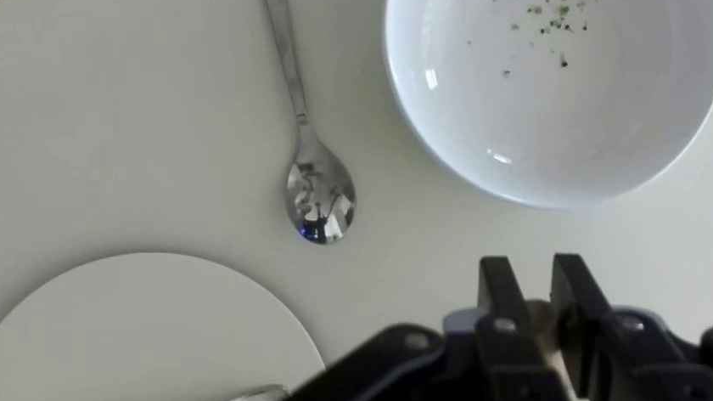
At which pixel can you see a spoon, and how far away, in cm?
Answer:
[323, 194], 34.7 centimetres
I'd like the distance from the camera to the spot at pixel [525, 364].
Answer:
about 10.5 centimetres
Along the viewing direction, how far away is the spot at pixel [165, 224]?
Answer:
about 37.0 centimetres
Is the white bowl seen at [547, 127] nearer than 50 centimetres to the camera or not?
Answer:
yes
